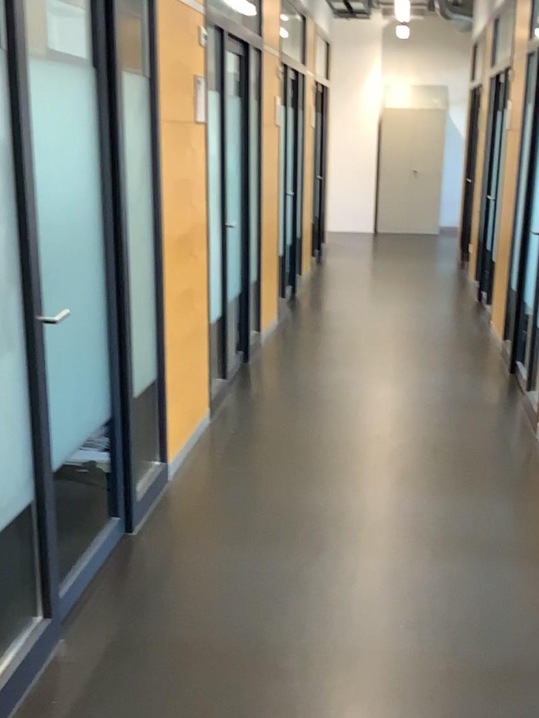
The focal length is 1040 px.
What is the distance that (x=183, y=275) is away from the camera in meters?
5.05

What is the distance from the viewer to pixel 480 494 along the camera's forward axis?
454 centimetres

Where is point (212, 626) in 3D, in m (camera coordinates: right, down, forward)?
(-0.19, 0.87, 3.31)

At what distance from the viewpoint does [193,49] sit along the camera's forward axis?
5.10m

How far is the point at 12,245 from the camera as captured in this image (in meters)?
2.86

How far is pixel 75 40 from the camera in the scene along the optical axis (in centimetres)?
357

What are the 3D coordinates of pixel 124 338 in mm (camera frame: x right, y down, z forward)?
(-552, -77, 4003)

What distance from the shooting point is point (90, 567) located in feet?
12.2

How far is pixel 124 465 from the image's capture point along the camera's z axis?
13.3 feet

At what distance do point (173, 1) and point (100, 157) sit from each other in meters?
1.31

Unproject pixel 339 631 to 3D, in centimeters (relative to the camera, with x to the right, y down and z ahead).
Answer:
(23, 88, 328)

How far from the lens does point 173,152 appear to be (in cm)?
482

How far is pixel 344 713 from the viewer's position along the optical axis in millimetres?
2805
